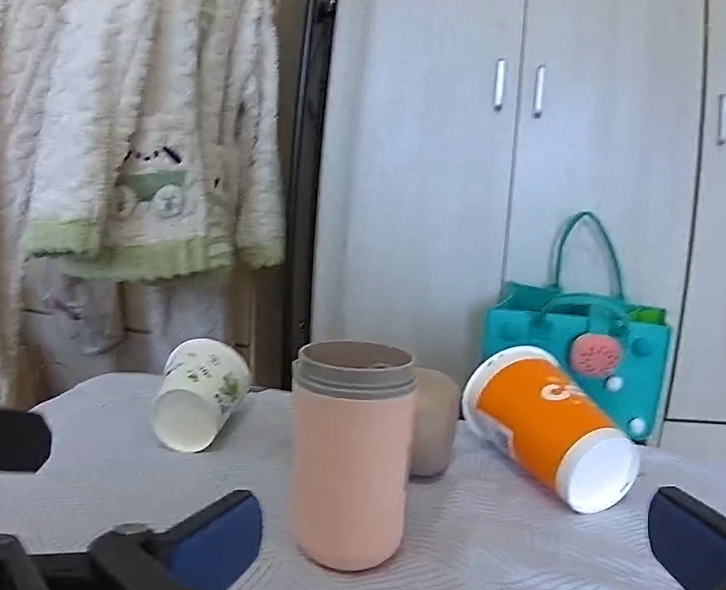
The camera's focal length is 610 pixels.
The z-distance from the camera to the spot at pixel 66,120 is 75.0 centimetres.
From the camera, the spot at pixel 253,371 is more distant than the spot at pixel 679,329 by 30.3 centimetres.
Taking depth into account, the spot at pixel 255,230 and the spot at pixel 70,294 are 54.1 centimetres apart.
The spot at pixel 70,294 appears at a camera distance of 132.0 centimetres.
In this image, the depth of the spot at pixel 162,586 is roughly 7.3 centimetres.
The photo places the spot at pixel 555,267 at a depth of 107.6 centimetres.
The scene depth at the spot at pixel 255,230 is 110.2 centimetres.
